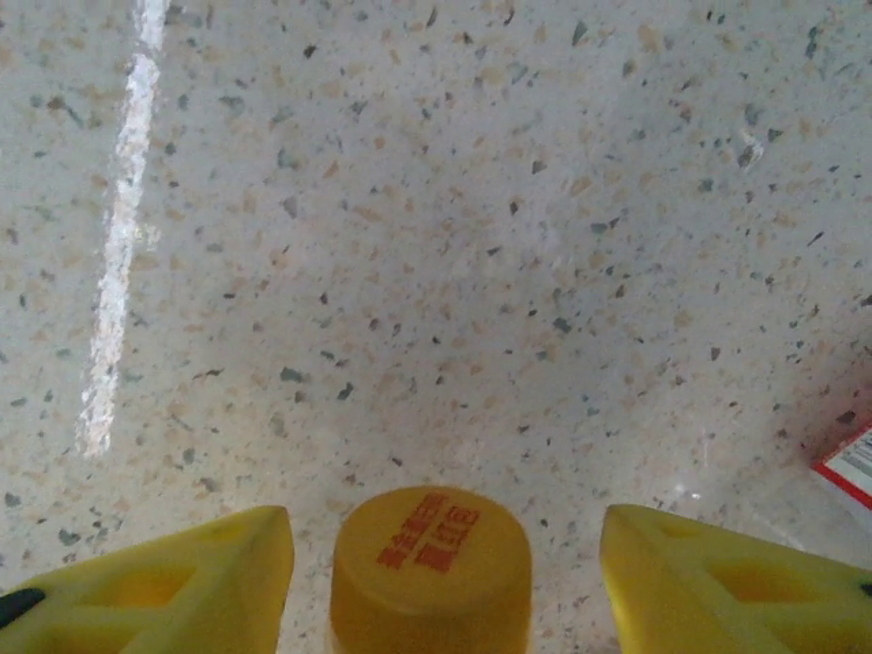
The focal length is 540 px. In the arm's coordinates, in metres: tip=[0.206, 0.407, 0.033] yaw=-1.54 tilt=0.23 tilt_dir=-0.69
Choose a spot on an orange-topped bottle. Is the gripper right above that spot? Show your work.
Orange-topped bottle: pixel (431, 559)
Spot straight below the gripper: (445, 530)
Error right in the picture ≈ -0.004 m
Error up in the picture ≈ 0.006 m, ignoring height (the point only appears below the landing spot because of the viewpoint)
Picture right, in the arm's axes = (cos(yaw), sin(yaw)) = (cos(-1.54), sin(-1.54)) = (0.031, -1.000)
Picture up, in the arm's axes = (-sin(yaw), cos(yaw)) = (1.000, 0.031)
Move = error right · picture right + error up · picture up = -0.004 · (0.031, -1.000) + 0.006 · (1.000, 0.031) = (0.006, 0.004) m
Goal = tip + move = (0.206, 0.407) + (0.006, 0.004) = (0.212, 0.411) m
Length of the move = √(0.006² + 0.004²) = 0.007 m
Lined up (within 0.02 m)? 0.007 < 0.02, so yes
